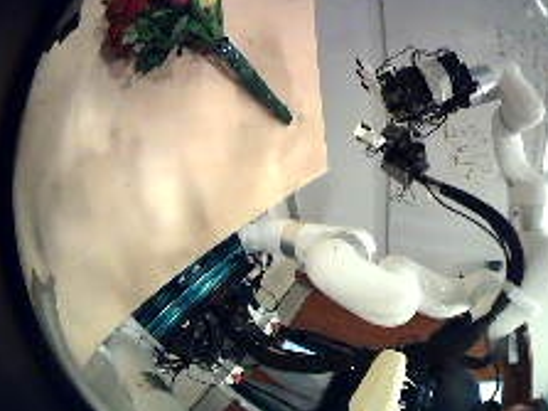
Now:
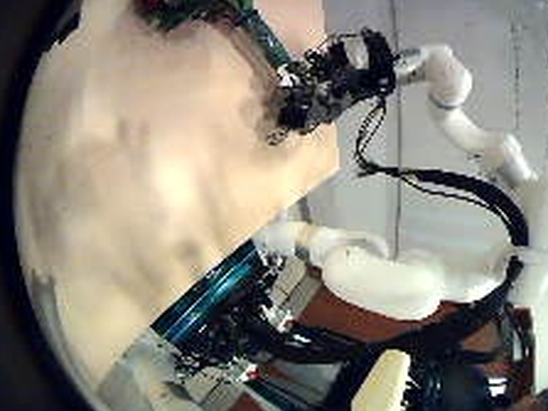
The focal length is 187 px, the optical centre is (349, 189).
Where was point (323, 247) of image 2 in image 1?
[309, 241]
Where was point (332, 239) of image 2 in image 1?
[319, 234]
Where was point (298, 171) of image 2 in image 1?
[283, 169]
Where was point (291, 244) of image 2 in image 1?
[276, 240]
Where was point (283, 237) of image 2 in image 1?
[269, 233]
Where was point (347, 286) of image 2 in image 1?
[328, 277]
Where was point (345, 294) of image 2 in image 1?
[326, 286]
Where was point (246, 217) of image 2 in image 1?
[231, 213]
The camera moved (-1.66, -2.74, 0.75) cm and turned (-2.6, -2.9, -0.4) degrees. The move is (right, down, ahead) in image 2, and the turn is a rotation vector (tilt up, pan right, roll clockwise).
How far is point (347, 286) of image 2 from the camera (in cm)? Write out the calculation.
In image 1: (328, 277)
Lens distortion: too large to triangulate
Depth by eye ≈ 27.0 cm
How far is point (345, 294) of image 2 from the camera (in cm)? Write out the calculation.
In image 1: (326, 286)
Lens distortion: too large to triangulate
Depth by eye ≈ 27.5 cm
